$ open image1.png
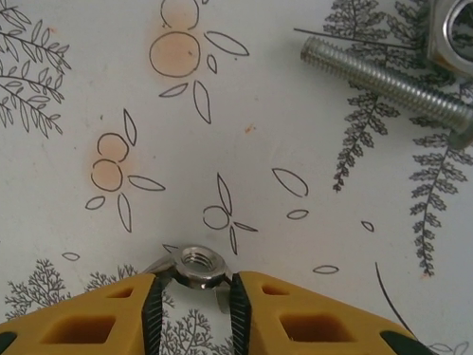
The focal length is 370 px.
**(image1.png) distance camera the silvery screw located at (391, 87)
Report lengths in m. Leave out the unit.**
0.075

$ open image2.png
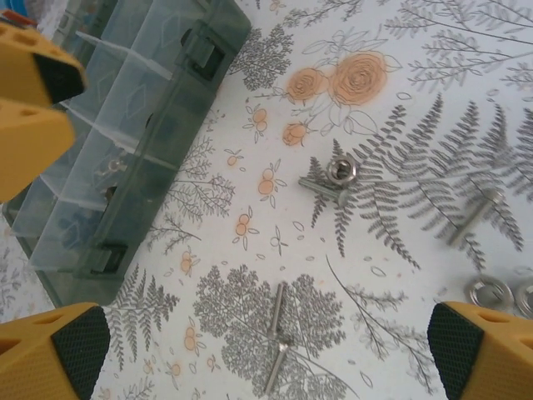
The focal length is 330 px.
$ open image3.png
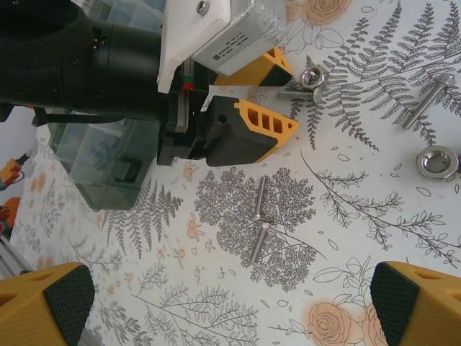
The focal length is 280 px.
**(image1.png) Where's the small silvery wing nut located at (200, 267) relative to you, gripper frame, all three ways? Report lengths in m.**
right 0.001 / up 0.002 / forward 0.006

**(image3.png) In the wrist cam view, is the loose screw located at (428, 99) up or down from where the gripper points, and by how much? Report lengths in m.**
up 0.037

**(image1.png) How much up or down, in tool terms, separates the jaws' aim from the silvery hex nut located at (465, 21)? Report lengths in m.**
up 0.063

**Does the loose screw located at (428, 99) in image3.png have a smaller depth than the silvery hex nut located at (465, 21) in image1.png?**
No.

